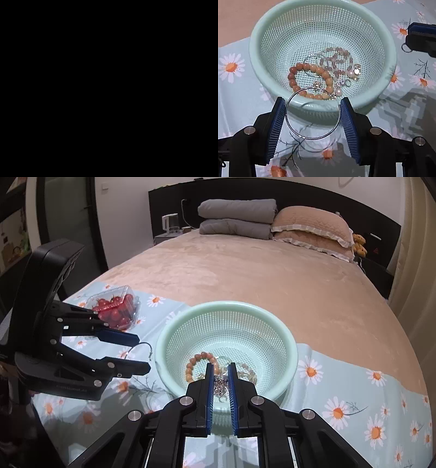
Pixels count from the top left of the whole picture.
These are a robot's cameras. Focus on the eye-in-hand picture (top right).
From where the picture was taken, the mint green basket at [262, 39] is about 20 centimeters away.
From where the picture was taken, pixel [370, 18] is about 24 centimeters away.
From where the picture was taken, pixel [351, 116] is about 10 centimeters away.
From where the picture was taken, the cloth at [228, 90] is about 22 centimeters away.
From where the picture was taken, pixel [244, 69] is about 24 centimeters away.
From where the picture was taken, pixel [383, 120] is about 24 centimeters away.
